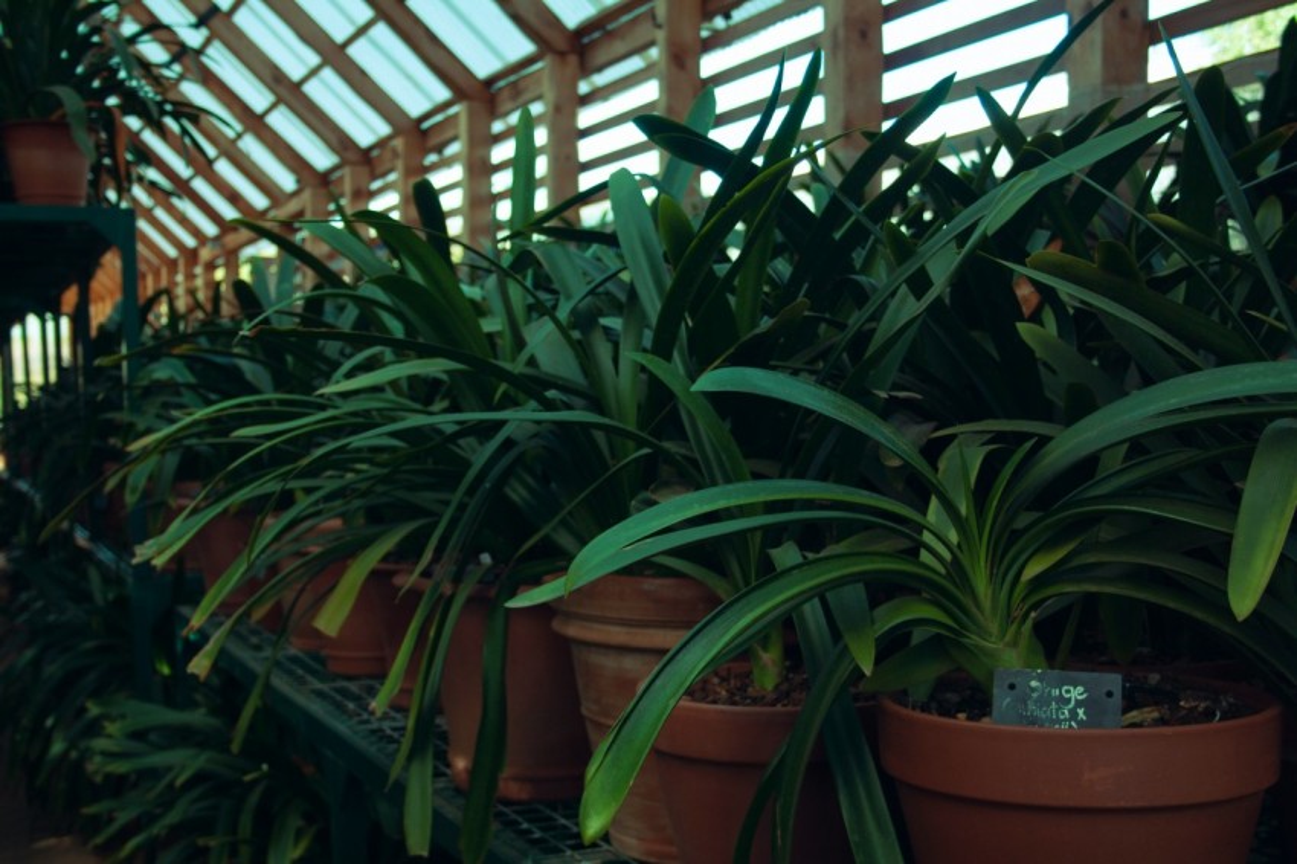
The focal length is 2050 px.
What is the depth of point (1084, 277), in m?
2.116
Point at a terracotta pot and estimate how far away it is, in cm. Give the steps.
Location: (527, 704)
Edge pixels: (478, 591), (548, 799)
Span in the image = sqrt((548 - 478)^2 + (799 - 591)^2) = 219 px
Real span: about 25.0 cm
Distance = focal length * real span / span in the image = 2050 * 25.0 / 219 = 234.0 cm
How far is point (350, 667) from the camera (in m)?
2.648
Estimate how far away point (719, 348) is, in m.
2.257
